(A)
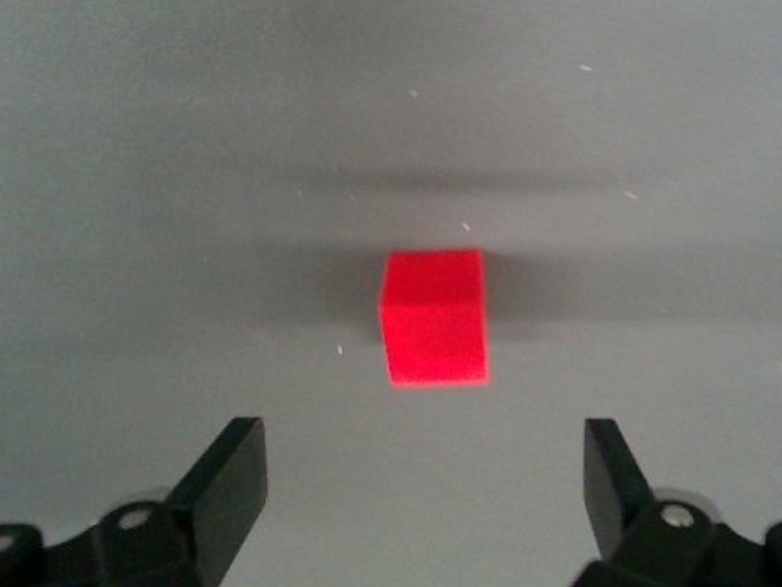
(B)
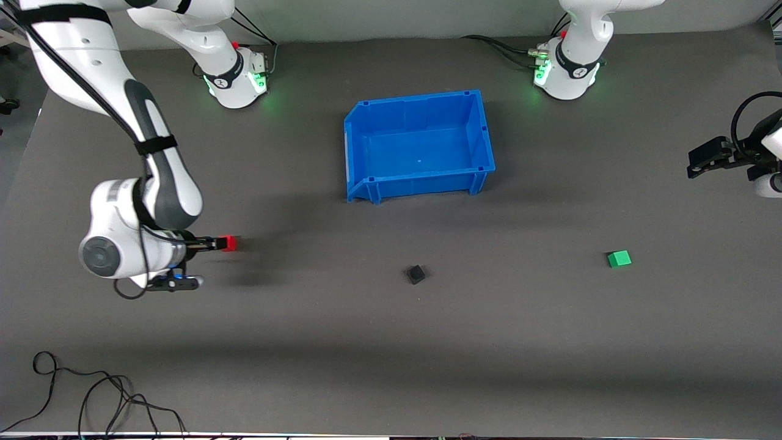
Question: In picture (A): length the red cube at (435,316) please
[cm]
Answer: ~4.9 cm.

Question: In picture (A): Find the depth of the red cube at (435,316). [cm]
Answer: ~20.8 cm.

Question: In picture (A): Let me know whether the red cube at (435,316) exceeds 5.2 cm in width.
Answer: No.

